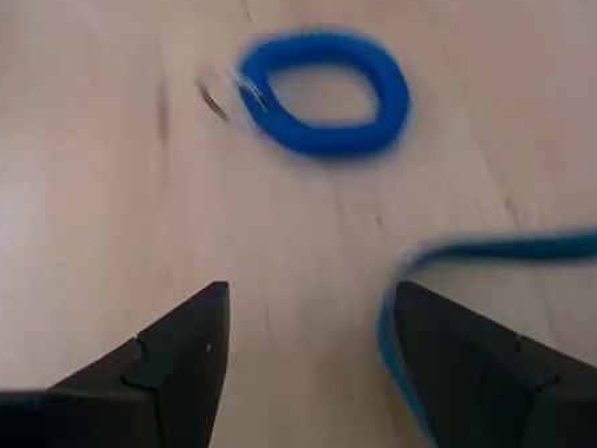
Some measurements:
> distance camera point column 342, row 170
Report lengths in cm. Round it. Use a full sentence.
From the viewpoint of this photo, point column 342, row 170 is 14 cm away.
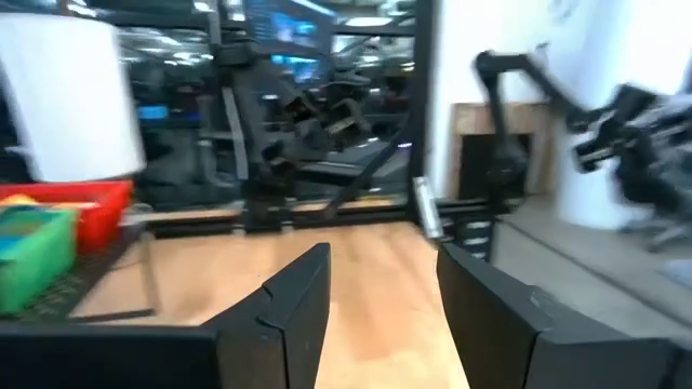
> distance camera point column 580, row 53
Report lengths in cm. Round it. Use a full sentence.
From the viewpoint of this photo, point column 580, row 53 is 232 cm away.
